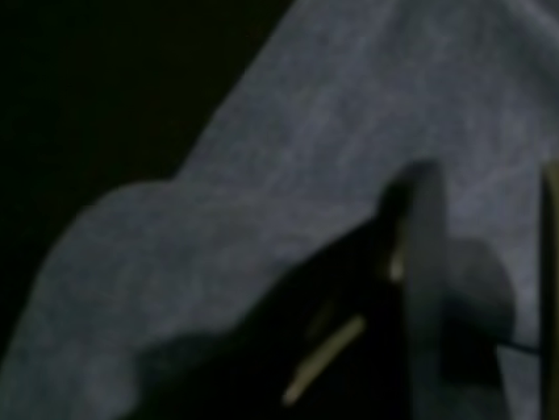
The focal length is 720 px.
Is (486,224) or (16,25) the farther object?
(16,25)

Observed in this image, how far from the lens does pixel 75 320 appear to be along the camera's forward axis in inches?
7.36

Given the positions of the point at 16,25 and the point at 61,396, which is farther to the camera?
the point at 16,25

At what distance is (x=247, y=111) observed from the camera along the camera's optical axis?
0.726 ft

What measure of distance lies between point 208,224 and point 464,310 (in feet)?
0.222

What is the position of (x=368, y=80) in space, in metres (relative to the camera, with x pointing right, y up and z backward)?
(0.027, 0.038, -0.218)

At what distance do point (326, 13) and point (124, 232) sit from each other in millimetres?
92

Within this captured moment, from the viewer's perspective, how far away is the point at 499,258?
17.6 centimetres

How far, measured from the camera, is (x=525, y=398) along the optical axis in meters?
0.157

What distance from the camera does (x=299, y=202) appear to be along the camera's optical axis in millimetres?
200

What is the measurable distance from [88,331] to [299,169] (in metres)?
0.066

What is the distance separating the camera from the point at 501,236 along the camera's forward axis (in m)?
0.180

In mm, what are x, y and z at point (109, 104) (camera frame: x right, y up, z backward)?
(-45, 29, -231)

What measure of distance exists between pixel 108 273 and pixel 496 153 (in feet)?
0.337

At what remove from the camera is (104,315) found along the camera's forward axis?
0.185 m

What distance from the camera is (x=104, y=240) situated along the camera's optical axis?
19.8cm

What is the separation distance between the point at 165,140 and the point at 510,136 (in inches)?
3.79

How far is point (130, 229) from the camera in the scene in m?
0.197

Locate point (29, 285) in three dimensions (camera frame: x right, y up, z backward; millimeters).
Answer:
(-59, -19, -204)

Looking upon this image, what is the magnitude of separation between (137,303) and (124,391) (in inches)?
0.84
